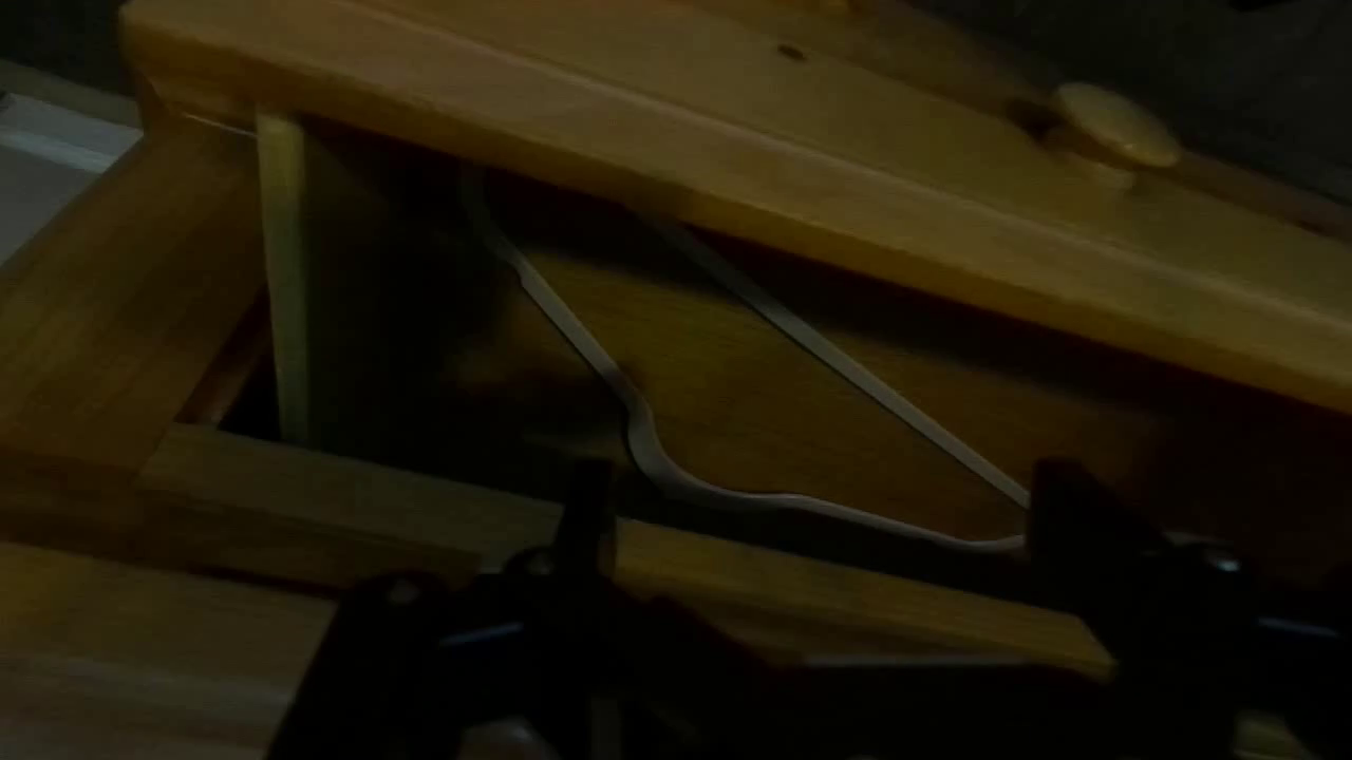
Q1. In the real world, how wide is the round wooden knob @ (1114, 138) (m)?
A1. 0.039 m

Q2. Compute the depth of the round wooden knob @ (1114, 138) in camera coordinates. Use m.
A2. 0.242 m

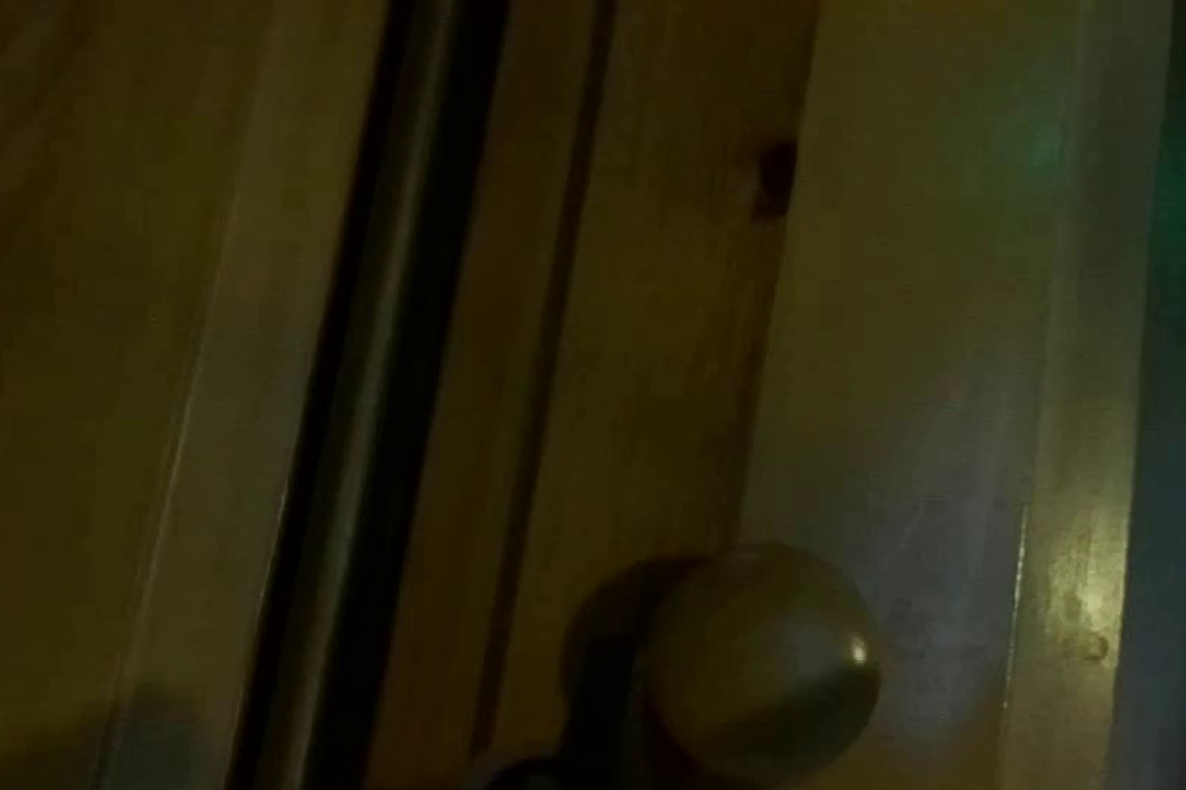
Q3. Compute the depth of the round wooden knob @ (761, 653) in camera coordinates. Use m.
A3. 0.199 m

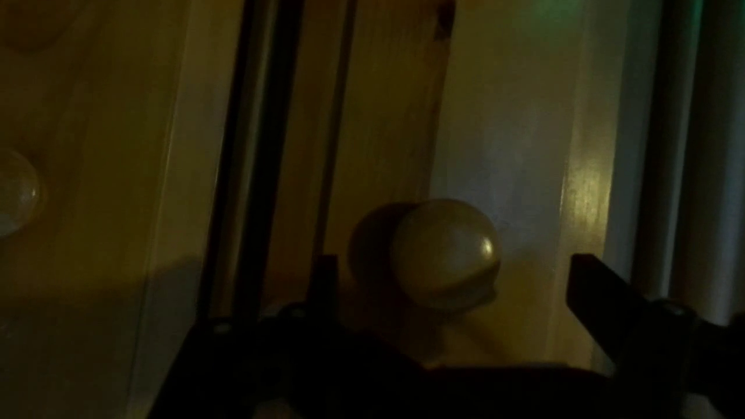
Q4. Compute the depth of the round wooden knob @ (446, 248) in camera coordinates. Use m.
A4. 0.169 m

